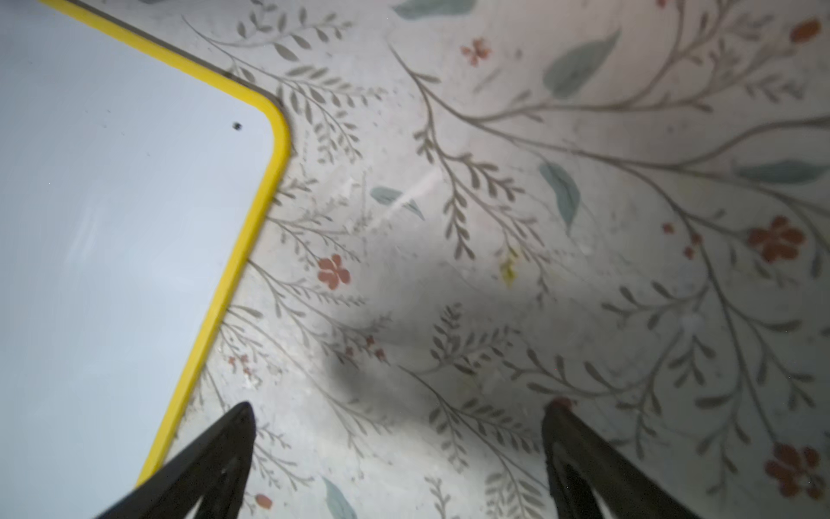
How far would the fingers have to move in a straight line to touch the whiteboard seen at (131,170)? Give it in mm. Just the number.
161

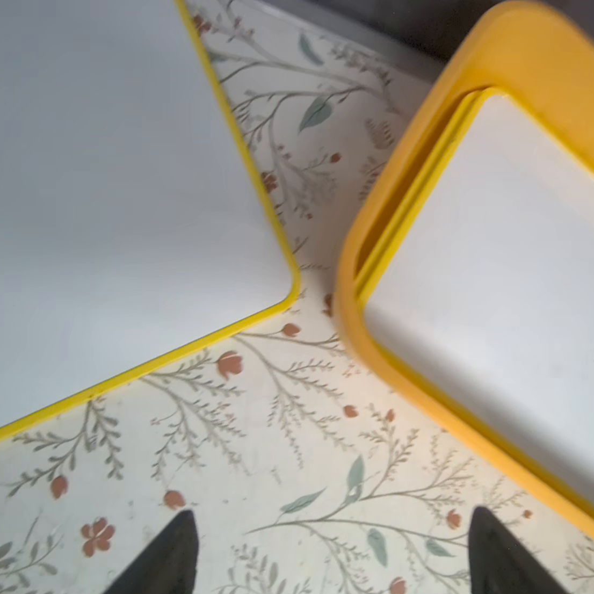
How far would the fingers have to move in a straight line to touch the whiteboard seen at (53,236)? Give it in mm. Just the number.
209

